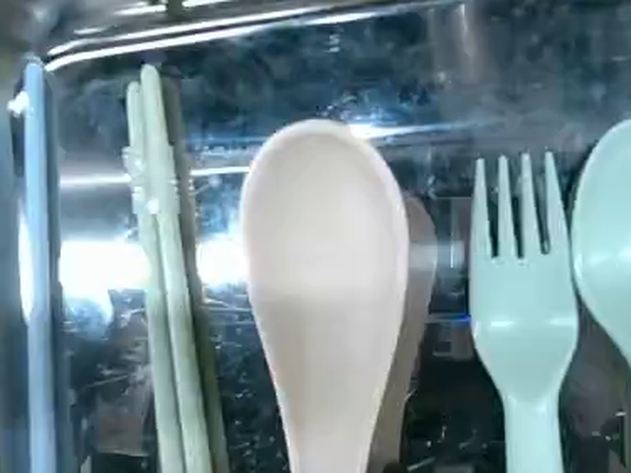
Prompt: please estimate depth for the surface at <307, 223>
I need it in cm.
Response: Measured from the camera, the surface at <307, 223> is 13.3 centimetres away.

Prompt: Could you work out the distance between the surface at <581, 376> and the surface at <392, 253>? I need it in cm.
Response: Straight-line distance, the surface at <581, 376> to the surface at <392, 253>: 5.7 centimetres.

Prompt: Work out how far the surface at <556, 179> is from the surface at <47, 399>. I need it in cm.
Response: The distance of the surface at <556, 179> from the surface at <47, 399> is about 14.6 centimetres.

Prompt: How far is the surface at <546, 31> from where the picture was taken? I need it in cm.
Response: From the lens, the surface at <546, 31> is about 15.7 centimetres away.

Prompt: camera to the surface at <47, 399> distance pls
I need it in cm.
Response: In this image, the depth of the surface at <47, 399> is roughly 18.3 centimetres.

Prompt: Guess how far the surface at <556, 179> is from the lens. I need it in cm.
Response: The surface at <556, 179> lies at roughly 14.9 centimetres from the camera.

Prompt: I'd like to know the distance between the surface at <546, 31> and the surface at <337, 204>. I need it in cm.
Response: The distance from the surface at <546, 31> to the surface at <337, 204> is 7.1 centimetres.

